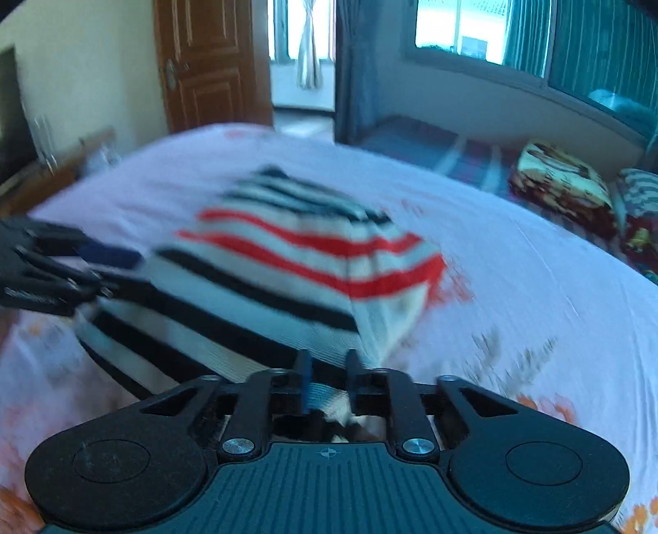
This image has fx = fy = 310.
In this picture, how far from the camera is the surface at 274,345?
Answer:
15.8 cm.
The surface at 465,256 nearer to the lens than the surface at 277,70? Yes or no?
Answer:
Yes.
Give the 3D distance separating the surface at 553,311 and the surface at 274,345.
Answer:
24.2 cm.
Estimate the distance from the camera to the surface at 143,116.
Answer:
150.1 cm.
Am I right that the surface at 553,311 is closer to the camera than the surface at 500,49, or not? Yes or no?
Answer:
Yes.
